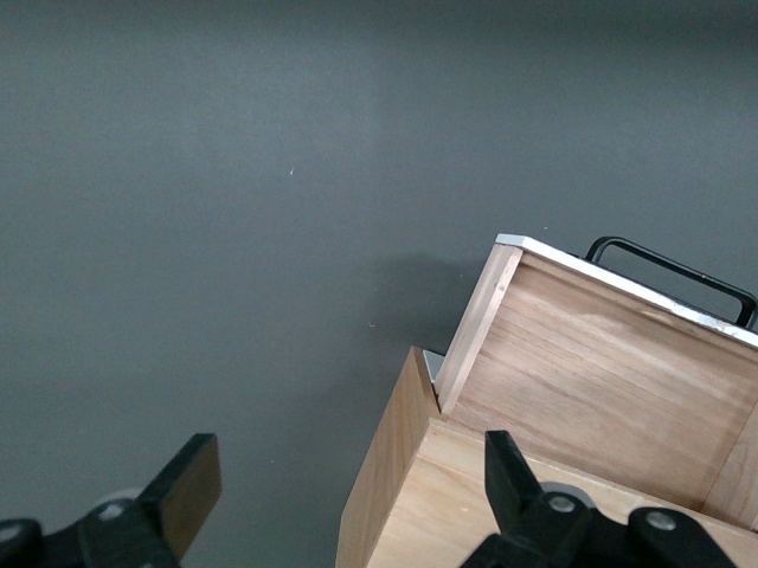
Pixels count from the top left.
1. Move the jaws to point at the handle: how far each way?
[1] left by 321 mm; up by 36 mm
[2] right by 321 mm; down by 36 mm
[3] right by 321 mm; up by 36 mm
[4] left by 321 mm; down by 36 mm
[3] right by 321 mm; up by 36 mm
2. How deep is the handle relative to the fingertips, in the gripper's pointing direction?
[1] 143 mm
[2] 238 mm
[2] 238 mm
